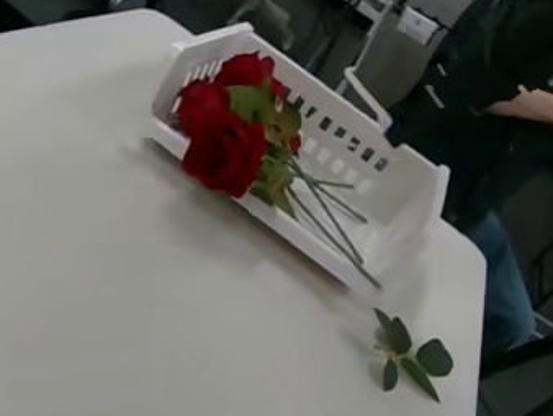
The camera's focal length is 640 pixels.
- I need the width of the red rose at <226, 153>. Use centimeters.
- 8 centimeters
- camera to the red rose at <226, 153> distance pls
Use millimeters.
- 689 millimeters
